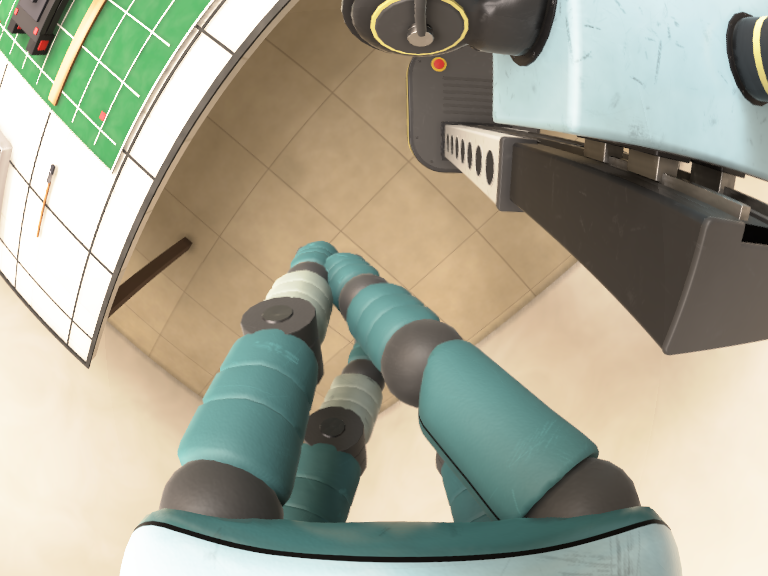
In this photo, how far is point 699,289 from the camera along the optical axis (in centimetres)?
14.3

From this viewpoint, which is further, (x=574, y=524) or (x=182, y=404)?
(x=182, y=404)

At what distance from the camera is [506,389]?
0.054 meters

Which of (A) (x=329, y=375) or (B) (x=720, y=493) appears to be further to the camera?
(A) (x=329, y=375)

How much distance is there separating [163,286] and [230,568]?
1.964 metres

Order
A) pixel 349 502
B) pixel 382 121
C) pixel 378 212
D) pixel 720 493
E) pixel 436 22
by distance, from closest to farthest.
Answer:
pixel 349 502, pixel 436 22, pixel 720 493, pixel 382 121, pixel 378 212

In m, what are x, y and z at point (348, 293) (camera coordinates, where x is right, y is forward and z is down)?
(-0.009, 0.095, 0.001)

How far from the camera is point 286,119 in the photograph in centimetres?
125.4

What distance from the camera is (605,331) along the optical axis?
111.4 centimetres

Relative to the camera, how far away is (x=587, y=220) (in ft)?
0.862

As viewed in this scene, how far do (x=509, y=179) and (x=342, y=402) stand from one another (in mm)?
452

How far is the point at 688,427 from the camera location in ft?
2.139

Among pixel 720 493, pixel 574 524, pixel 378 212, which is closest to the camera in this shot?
pixel 574 524

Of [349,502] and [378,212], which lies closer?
[349,502]

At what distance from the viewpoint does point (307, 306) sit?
0.082 m

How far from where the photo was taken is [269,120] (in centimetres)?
125.5

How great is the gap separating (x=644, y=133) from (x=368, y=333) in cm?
19.4

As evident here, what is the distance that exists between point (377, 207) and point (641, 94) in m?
1.301

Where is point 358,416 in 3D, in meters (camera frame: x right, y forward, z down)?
(-0.007, 0.099, 0.037)

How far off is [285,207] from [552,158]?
4.141 ft

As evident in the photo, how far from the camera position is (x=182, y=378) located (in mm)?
1929

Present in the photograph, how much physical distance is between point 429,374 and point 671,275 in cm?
18.7

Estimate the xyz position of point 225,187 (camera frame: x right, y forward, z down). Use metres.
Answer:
(-0.678, 1.386, -0.430)
